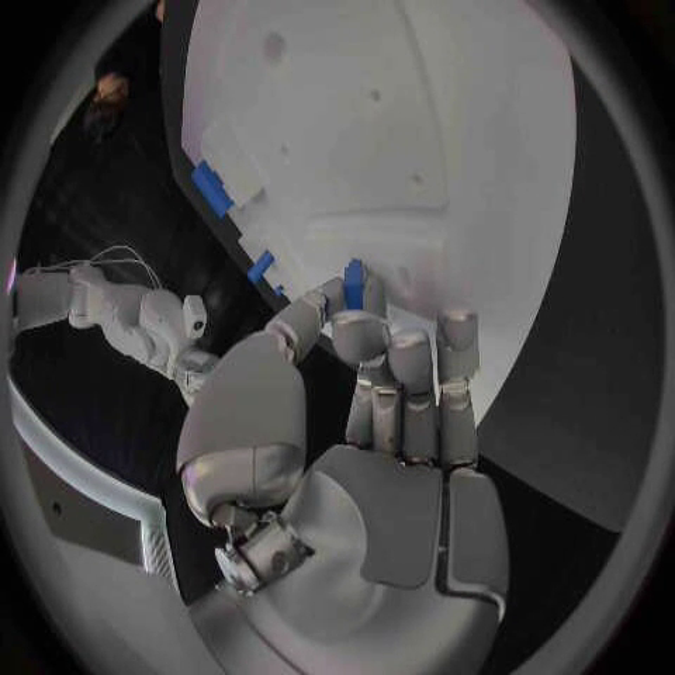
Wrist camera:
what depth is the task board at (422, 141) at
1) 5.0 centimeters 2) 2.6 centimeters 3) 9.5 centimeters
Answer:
1
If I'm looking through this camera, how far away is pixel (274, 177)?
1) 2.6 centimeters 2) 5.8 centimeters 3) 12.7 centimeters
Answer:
3
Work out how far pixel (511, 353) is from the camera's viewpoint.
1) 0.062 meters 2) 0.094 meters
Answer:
2
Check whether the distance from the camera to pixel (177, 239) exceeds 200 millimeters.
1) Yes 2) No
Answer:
1
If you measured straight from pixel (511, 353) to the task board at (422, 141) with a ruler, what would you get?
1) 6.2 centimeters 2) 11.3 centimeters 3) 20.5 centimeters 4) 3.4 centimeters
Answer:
2
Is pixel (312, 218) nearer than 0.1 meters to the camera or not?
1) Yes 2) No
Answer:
2
